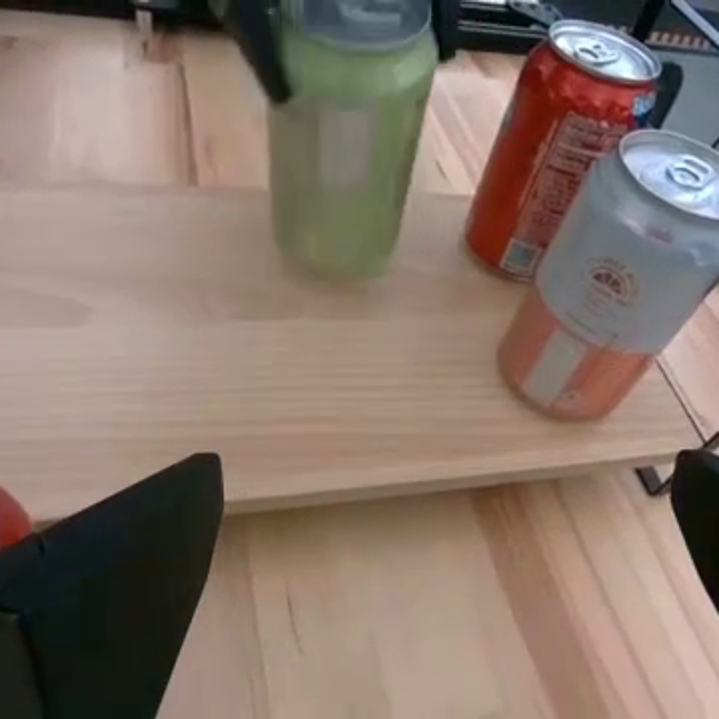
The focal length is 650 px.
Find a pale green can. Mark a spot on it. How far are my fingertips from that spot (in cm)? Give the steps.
Where the fingertips would meet: at (458, 475), depth ≈ 10.9 cm
Pale green can: at (362, 56), depth ≈ 23.1 cm
Ahead = object depth − fingertip depth = 23.1 − 10.9 = 12.2 cm
Right of the fingertips ≈ -2.2 cm
Down from the fingertips ≈ -12.8 cm
Total distance = √(ahead² + right² + down²) = √(12.2² + (-2.2)² + (-12.8)²) = 17.8 cm
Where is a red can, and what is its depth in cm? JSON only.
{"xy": [584, 98], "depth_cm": 28.9}
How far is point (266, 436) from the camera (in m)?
0.279
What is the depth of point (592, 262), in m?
0.251
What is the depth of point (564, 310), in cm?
27.1
